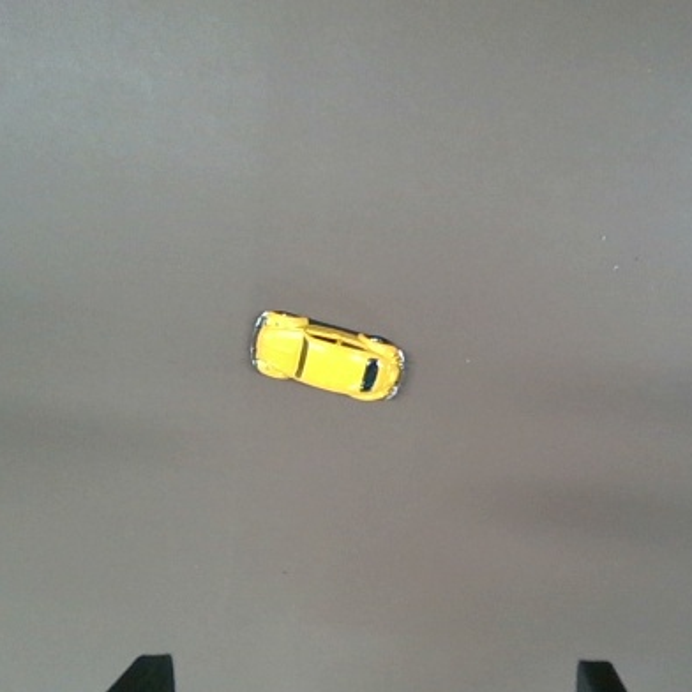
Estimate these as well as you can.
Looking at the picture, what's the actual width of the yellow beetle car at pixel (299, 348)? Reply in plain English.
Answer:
A grasp on the yellow beetle car at pixel (299, 348) requires a jaw opening of about 4.5 cm.
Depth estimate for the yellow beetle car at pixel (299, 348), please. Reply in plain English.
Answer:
Looking through the camera, the yellow beetle car at pixel (299, 348) is about 48.4 cm away.
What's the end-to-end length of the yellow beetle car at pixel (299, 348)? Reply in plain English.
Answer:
In real life, the yellow beetle car at pixel (299, 348) is about 11.0 cm long.
